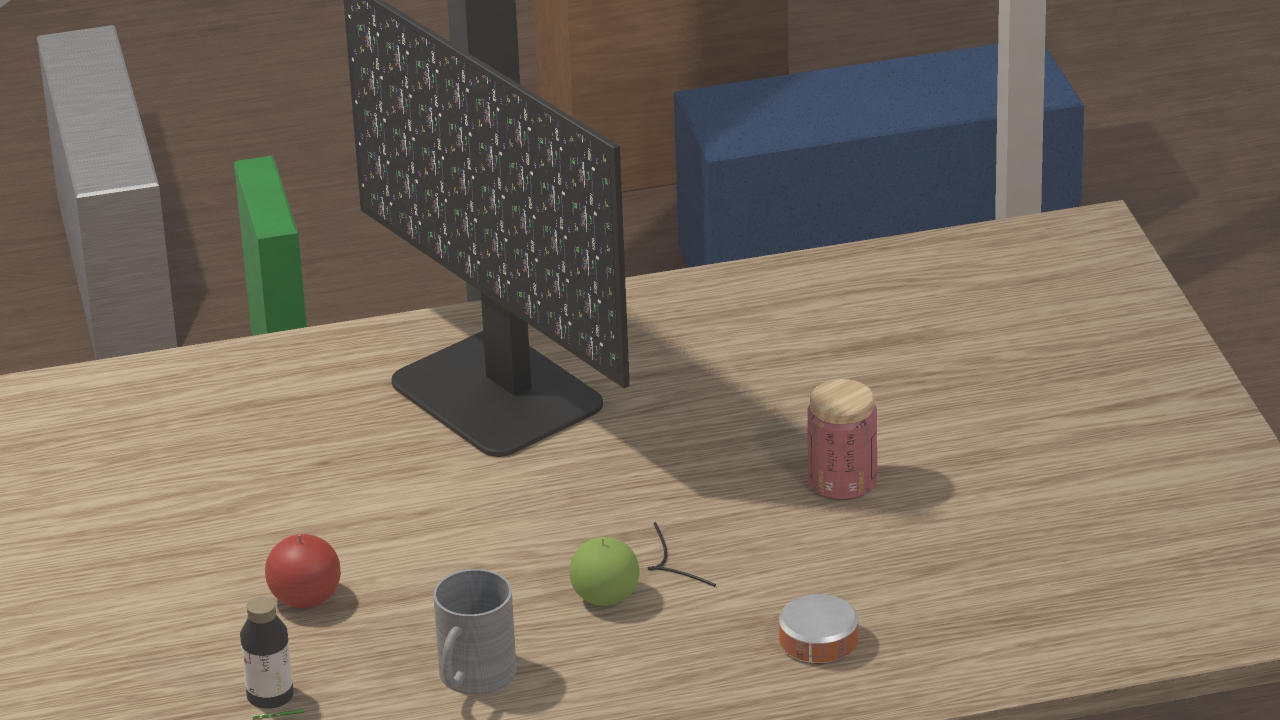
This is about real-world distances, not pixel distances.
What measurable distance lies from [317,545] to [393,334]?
1.744 ft

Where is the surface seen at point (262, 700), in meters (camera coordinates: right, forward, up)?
(-0.398, 4.432, -0.359)

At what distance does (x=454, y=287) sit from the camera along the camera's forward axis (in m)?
6.566

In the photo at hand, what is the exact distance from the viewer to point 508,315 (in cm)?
483.4

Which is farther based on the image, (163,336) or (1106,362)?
(163,336)

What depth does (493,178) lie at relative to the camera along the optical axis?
4.723 m

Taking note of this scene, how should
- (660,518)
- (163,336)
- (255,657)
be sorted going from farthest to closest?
(163,336) > (660,518) > (255,657)

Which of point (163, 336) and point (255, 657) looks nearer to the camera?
point (255, 657)

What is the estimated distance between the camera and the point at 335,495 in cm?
475.7

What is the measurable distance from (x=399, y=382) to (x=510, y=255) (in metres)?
0.259

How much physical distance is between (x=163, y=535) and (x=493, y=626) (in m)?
0.491

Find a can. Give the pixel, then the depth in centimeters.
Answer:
[818,628], 446.4 centimeters

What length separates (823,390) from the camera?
15.382 ft

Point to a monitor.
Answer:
(492,226)

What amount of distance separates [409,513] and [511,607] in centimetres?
33.7

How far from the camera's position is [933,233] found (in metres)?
5.178

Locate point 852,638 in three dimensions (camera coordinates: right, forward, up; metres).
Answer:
(0.226, 4.470, -0.296)

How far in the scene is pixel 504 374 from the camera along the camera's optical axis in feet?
16.054

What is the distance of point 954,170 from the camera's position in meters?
6.415
